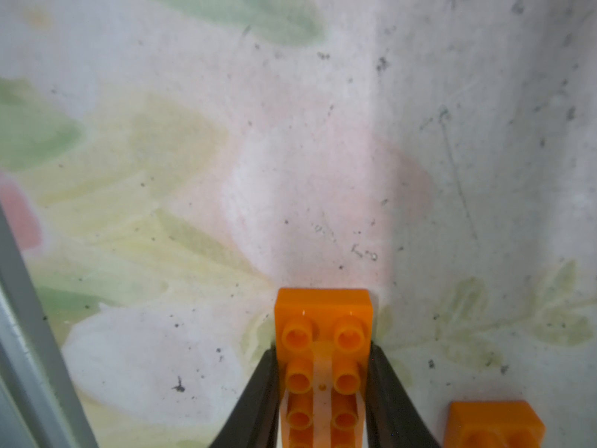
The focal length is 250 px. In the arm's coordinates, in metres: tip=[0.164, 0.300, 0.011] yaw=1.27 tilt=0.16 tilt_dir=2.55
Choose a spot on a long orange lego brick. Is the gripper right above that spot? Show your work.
Long orange lego brick: at (324, 306)
Going straight down, the gripper lands at: (319, 362)
Error right in the image ~ 0.001 m
Error up in the image ~ 0.027 m
Image right, in the arm's axes = (cos(yaw), sin(yaw)) = (cos(1.27), sin(1.27)) = (0.296, 0.955)
Image up, in the arm's axes = (-sin(yaw), cos(yaw)) = (-0.955, 0.296)
Move = error right * image right + error up * image up = 0.001 * (0.296, 0.955) + 0.027 * (-0.955, 0.296) = (-0.025, 0.009) m
Goal = tip + move = (0.164, 0.300) + (-0.025, 0.009) = (0.139, 0.309) m
Length of the move = sqrt((-0.025)**2 + 0.009**2) = 0.027 m
Lined up (within 0.02 m)? 0.027 >= 0.02, so no
